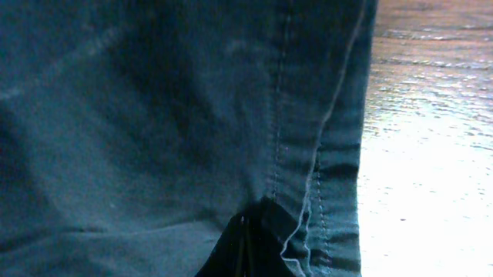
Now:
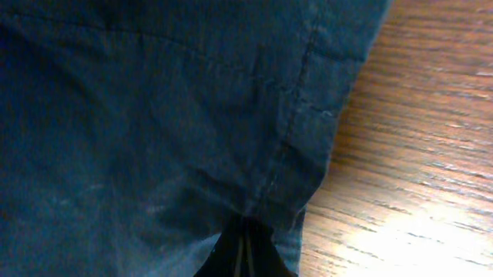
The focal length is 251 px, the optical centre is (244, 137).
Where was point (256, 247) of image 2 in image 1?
on the gripper
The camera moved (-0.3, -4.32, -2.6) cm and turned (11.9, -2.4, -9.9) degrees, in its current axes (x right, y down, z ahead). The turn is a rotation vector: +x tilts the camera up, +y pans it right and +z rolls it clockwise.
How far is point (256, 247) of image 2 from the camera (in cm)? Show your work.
In image 1: it moves with the camera, so can't triangulate
Estimated depth ≈ 6.7 cm
